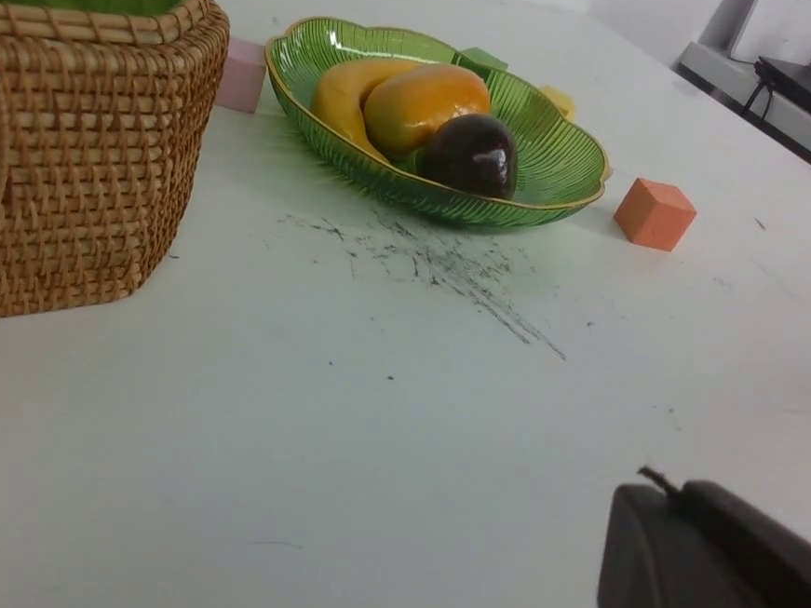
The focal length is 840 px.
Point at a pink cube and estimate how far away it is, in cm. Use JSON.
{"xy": [243, 77], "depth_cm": 54.2}
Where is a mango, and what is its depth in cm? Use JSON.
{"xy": [437, 91], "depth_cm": 53.9}
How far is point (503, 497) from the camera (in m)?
0.370
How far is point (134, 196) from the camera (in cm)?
33.9
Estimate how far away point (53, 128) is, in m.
0.301
